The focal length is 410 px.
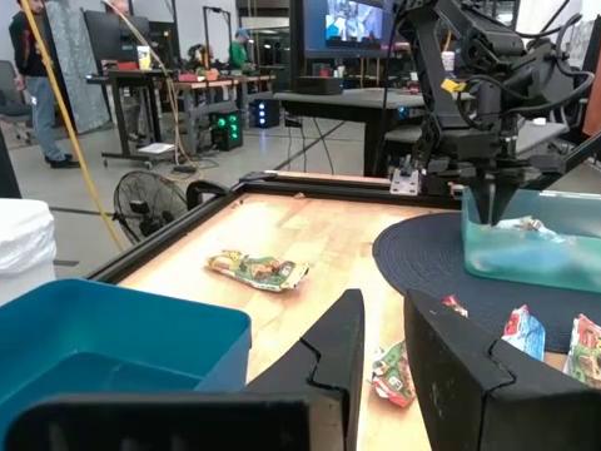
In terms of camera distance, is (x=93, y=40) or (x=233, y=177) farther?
(x=93, y=40)

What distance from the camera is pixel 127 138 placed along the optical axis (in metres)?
3.599

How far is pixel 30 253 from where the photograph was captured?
1333 mm

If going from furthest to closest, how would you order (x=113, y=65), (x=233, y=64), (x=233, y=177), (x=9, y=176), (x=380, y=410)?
(x=233, y=64), (x=113, y=65), (x=233, y=177), (x=9, y=176), (x=380, y=410)

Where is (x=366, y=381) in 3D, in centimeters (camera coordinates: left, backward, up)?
(-5.3, -31.6, -12.4)

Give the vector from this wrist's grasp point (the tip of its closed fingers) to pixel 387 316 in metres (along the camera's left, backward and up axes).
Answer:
(-0.066, -0.290, -0.071)

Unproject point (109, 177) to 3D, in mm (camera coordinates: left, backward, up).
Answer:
(1515, -3411, 385)

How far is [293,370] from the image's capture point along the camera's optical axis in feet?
0.210

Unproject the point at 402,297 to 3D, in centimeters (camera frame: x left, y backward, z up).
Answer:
(-11.1, -42.8, -7.8)

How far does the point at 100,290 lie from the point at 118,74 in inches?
142.83

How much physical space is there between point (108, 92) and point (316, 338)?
4.703 metres

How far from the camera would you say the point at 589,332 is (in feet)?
1.086

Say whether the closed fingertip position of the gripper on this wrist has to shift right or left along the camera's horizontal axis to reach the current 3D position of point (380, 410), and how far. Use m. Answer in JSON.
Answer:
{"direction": "right", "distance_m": 0.036}

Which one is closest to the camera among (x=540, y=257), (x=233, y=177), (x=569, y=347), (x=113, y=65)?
(x=569, y=347)

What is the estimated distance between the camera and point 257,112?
460.4 cm

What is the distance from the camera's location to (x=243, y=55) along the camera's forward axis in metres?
4.114

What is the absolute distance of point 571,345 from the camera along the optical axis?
32.0 centimetres

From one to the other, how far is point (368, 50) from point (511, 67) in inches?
29.51

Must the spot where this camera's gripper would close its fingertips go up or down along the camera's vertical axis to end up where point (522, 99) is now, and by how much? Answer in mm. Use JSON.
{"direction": "up", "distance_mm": 178}

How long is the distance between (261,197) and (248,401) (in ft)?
2.377

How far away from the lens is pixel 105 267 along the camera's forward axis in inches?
18.61

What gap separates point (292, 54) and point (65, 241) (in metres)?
1.905

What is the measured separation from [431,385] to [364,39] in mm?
1227

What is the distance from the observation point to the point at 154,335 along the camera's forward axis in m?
0.331

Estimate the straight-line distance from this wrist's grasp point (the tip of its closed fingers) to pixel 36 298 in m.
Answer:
0.323

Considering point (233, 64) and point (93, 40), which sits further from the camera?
point (233, 64)

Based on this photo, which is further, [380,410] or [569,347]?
[569,347]
